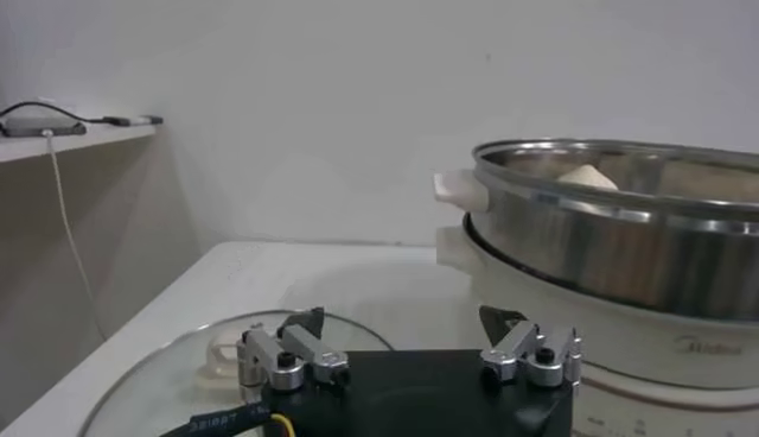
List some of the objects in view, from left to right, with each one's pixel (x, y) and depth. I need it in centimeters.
1. gray power strip: [13, 127], 47.7 cm
2. glass pot lid: [196, 373], 37.2 cm
3. white electric cooker: [646, 373], 26.6 cm
4. stainless steel steamer pot: [680, 234], 22.9 cm

